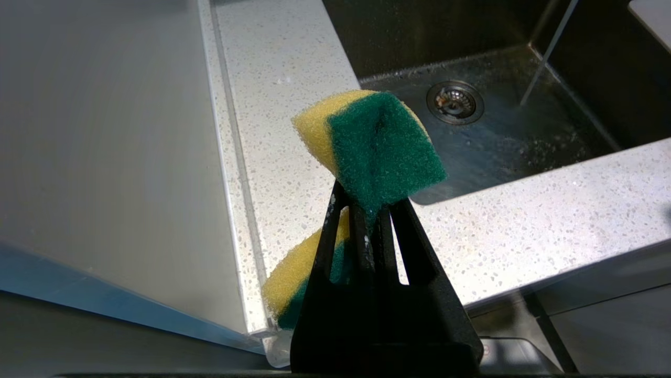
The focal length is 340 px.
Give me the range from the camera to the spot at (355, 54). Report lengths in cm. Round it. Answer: 67 cm
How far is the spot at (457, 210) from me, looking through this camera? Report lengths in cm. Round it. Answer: 33 cm
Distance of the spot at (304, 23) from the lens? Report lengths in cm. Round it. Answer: 43 cm
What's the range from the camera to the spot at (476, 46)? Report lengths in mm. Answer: 723 mm
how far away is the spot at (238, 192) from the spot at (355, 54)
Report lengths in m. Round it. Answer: 0.46 m
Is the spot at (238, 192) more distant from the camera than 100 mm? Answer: Yes
